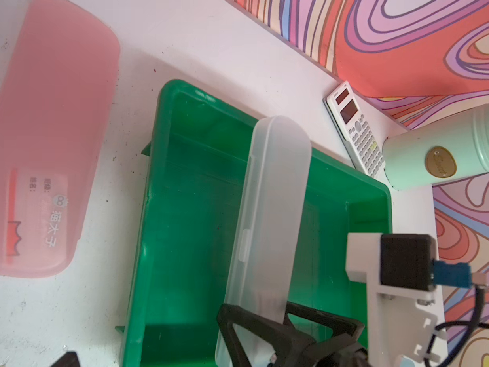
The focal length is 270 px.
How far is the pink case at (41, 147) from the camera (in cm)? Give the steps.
Physical span ≈ 21.9 cm
Opposite edges: (4, 275), (82, 9)
Apparent span = √((82 − 4)² + (275 − 9)²) = 277 px
Distance = focal length × physical span / apparent span = 270 × 21.9 / 277 = 21.3 cm
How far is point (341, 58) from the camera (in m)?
0.475
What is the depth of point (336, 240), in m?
0.409
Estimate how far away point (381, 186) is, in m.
0.386
